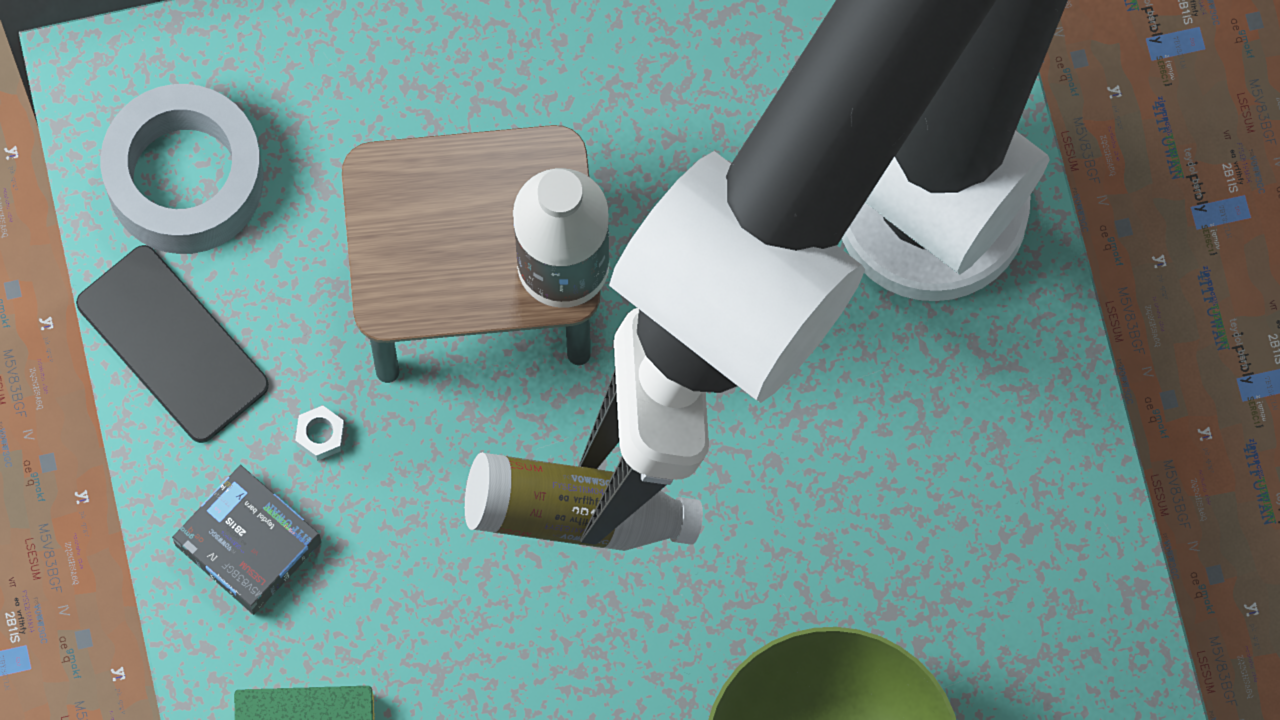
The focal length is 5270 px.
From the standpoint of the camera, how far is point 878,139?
316.9 cm

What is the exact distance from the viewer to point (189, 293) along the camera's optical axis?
382.7 centimetres

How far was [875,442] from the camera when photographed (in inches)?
149.84

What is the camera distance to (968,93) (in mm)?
3555

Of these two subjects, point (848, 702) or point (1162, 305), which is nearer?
point (848, 702)

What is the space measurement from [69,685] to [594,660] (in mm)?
860

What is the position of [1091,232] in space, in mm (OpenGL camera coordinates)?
(394, 111, -4599)

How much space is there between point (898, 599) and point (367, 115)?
53.0cm

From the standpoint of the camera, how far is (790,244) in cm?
318.1

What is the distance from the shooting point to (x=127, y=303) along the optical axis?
3.825 meters

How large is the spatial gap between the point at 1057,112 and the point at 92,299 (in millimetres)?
1121

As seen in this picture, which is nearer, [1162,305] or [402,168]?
[402,168]

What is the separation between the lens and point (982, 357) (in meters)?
3.823

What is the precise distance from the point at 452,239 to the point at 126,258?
0.897 feet

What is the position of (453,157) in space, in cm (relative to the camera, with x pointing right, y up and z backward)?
(-13.2, 14.3, -372.3)

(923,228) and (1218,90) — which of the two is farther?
(1218,90)

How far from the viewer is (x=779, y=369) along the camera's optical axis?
3205mm
